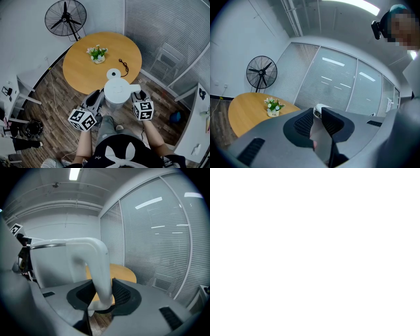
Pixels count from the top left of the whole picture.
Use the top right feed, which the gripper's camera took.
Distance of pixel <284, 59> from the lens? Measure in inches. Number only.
53.8

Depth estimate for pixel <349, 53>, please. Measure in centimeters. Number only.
119.2

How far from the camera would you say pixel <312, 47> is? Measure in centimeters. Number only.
135.6

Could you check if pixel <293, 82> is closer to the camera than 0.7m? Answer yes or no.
No.

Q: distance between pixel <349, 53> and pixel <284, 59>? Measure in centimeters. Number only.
193.7

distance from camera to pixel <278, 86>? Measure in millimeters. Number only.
1195

